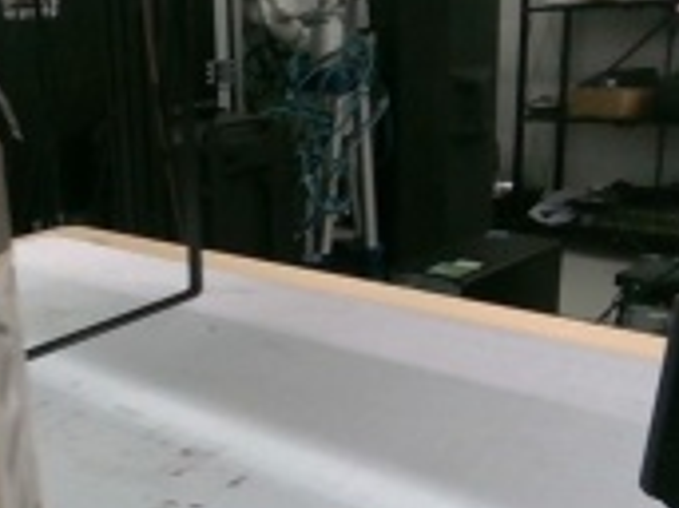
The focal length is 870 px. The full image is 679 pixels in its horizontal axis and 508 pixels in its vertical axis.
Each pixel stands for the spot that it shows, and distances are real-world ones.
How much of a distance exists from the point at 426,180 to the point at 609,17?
1213 millimetres

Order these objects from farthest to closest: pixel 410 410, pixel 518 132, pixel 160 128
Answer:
pixel 518 132 → pixel 160 128 → pixel 410 410

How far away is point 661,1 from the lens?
2.95m

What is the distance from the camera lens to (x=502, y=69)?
344.5cm

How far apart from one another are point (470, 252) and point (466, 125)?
81.6 cm

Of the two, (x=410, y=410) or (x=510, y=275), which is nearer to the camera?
(x=410, y=410)

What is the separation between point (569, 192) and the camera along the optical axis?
3.51m

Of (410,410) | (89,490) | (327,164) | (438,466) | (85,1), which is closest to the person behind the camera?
(89,490)

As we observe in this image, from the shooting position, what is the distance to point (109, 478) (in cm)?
33.0

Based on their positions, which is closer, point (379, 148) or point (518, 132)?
point (379, 148)

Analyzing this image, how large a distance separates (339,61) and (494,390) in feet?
7.29

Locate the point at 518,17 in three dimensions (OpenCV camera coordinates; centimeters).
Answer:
(62.6, -86.4, 339.3)

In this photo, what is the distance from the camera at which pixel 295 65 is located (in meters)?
2.66

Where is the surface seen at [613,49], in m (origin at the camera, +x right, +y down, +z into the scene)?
(0.944, -0.728, 3.378)

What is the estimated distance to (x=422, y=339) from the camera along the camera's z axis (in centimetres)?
48.6

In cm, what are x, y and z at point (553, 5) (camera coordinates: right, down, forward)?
(69.2, -83.2, 313.6)

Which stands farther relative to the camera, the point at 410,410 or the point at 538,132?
the point at 538,132

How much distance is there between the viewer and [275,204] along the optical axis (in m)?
2.27

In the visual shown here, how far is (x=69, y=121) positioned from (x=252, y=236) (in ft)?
1.85

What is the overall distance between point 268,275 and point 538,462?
279 mm

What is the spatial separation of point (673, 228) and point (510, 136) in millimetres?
771

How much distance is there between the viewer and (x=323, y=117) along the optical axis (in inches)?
98.72

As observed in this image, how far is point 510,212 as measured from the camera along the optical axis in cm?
335.4
